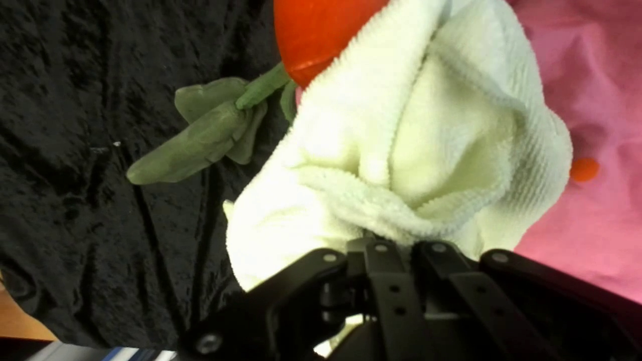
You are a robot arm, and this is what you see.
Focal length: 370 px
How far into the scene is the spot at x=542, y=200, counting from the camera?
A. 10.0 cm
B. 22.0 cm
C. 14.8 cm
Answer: C.
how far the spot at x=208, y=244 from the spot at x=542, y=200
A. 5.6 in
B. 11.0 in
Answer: B.
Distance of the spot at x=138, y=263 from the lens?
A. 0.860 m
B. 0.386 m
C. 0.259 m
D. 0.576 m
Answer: B.
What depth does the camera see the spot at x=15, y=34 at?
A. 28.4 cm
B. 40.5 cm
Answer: A.
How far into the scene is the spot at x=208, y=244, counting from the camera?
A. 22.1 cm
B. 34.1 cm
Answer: B.
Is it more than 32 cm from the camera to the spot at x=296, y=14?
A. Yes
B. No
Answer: B.
